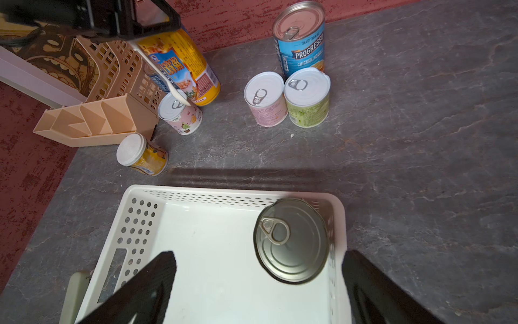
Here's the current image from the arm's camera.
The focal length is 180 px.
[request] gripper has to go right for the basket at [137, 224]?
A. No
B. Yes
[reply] A. No
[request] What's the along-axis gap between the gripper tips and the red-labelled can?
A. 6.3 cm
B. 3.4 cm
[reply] A. 6.3 cm
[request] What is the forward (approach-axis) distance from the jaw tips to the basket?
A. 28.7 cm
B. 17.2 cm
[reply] B. 17.2 cm
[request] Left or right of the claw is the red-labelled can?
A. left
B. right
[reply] B. right
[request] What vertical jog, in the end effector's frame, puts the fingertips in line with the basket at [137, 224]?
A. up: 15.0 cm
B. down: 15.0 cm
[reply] B. down: 15.0 cm
